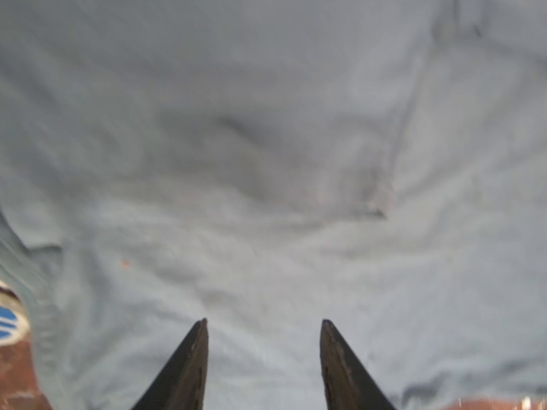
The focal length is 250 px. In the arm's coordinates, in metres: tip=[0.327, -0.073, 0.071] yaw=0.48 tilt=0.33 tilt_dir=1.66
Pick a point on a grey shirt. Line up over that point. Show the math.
Grey shirt: pixel (256, 168)
Where the gripper would land: (248, 264)
Gap right in the image ≈ 0.005 m
Gap up in the image ≈ 0.057 m
Image right, in the arm's axes = (cos(yaw), sin(yaw)) = (cos(0.48), sin(0.48)) = (0.887, 0.462)
Image up, in the arm's axes = (-sin(yaw), cos(yaw)) = (-0.462, 0.887)
Move = gap right * image right + gap up * image up = 0.005 * (0.887, 0.462) + 0.057 * (-0.462, 0.887) = (-0.022, 0.053) m
New position = tip + move = (0.327, -0.073) + (-0.022, 0.053) = (0.305, -0.020) m
Distance to move = sqrt((-0.022)^2 + 0.053^2) = 0.057 m
Already lined up (within 0.02 m)? 0.057 >= 0.02, so no
